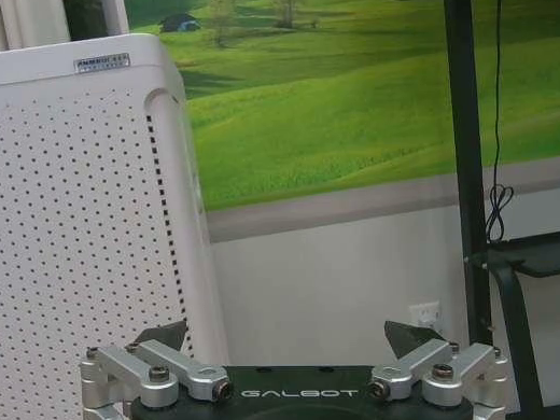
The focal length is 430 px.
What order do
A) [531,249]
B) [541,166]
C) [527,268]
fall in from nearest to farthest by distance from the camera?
[527,268], [531,249], [541,166]

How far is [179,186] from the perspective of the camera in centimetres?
58.5

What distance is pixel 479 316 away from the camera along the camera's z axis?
1.01 m

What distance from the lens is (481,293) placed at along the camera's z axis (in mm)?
1010

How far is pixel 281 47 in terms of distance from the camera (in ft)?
3.47

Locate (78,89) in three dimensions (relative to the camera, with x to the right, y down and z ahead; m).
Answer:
(-0.259, -0.154, 0.540)

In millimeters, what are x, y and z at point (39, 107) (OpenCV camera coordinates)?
(-309, -132, 537)

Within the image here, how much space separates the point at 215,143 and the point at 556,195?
2.977ft

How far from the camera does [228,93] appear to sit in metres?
1.06

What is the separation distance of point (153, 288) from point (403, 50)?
0.86m

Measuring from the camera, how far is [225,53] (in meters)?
1.05

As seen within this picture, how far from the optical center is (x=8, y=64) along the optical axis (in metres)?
0.53

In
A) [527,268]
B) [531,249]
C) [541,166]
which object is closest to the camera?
[527,268]

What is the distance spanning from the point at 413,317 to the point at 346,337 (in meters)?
0.19

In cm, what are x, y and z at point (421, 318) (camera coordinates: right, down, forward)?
(38.1, 29.3, 114.4)

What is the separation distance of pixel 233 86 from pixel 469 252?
2.272 feet

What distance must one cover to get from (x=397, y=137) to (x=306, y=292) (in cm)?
46.6

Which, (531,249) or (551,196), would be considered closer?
(531,249)

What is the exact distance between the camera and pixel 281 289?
3.680 ft

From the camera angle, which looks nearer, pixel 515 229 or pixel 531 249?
pixel 531 249

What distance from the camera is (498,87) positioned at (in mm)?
1108

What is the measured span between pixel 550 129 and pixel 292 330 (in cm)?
85.4

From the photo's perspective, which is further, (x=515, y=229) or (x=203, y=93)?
(x=515, y=229)
